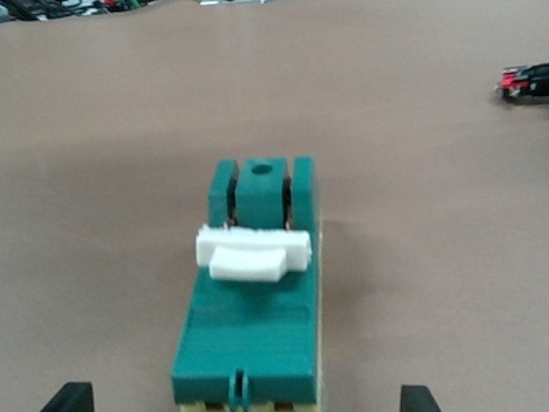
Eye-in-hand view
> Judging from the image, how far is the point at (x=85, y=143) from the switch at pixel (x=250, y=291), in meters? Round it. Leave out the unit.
0.24
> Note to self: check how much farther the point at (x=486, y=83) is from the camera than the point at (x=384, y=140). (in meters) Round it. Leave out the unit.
0.06
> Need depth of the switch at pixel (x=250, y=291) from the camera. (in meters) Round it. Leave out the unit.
0.18
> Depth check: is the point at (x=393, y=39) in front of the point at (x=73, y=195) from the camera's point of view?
Nope
